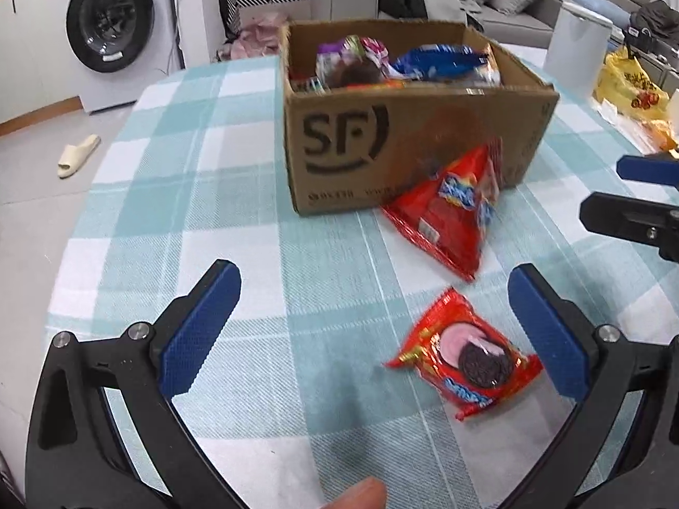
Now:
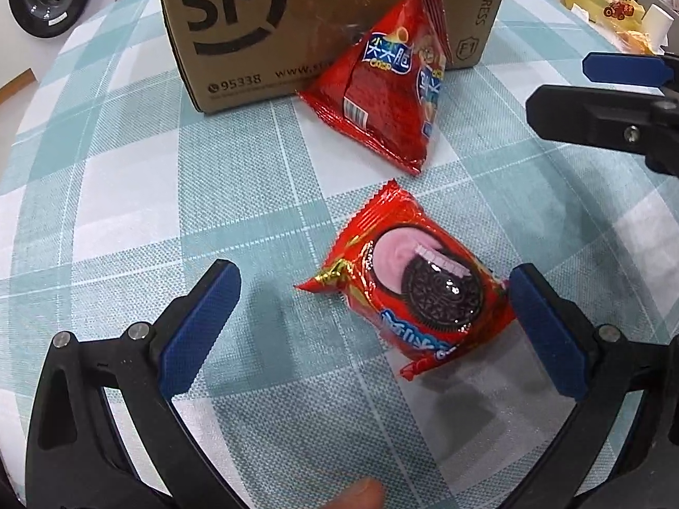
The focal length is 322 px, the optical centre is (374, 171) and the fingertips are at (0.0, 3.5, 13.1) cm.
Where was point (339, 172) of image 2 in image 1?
[414, 276]
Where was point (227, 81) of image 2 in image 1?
[325, 193]
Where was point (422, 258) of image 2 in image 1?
[472, 344]
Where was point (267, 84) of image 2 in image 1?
[357, 197]
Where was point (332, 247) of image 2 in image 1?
[410, 334]
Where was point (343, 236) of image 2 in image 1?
[418, 327]
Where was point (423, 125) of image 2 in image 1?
[479, 244]
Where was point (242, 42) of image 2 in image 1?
[345, 167]
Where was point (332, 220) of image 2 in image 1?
[410, 312]
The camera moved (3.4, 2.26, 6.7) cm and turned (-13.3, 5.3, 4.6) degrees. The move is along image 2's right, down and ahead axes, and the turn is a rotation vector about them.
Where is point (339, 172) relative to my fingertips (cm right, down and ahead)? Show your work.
In image 1: (414, 276)
Lens distortion: small
Without the rotation = (414, 276) rotated by (13.3, -5.3, -4.6) degrees = (388, 195)
Shift in x = 388 − 339 = 49 px
Pixels from centre = 388 − 374 = 14 px
Depth = (focal length × move right − pixels from centre × move ahead) ÷ shift = (322 × 3.4 − 14 × 6.7) ÷ 49 = (1094.8 − 93.8) ÷ 49 = 1001 ÷ 49 = 20.4 cm
Right of the camera = (x − centre x) × depth ÷ focal length = (339 − 374) × 20.4 ÷ 322 = -2.2 cm
Down from the camera = (y − centre y) × depth ÷ focal length = (172 − 171) × 20.4 ÷ 322 = 0.1 cm
Offset = (right, down, depth) − fingertips = (-2.2, 0.1, 20.4) − (0.0, 3.5, 13.1) = (-2.2, -3.4, 7.3) cm
Would the fingertips close on that exact spot? no
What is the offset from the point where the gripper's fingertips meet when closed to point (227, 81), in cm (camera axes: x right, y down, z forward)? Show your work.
In image 1: (325, 193)
Lens distortion: too large to triangulate
Depth ≈ 19.7 cm
Right of the camera ≈ -10.0 cm
Down from the camera ≈ -6.1 cm
Offset = (right, down, depth) − fingertips = (-10.0, -6.1, 19.7) − (0.0, 3.5, 13.1) = (-10.0, -9.6, 6.6) cm
Would the fingertips close on that exact spot? no
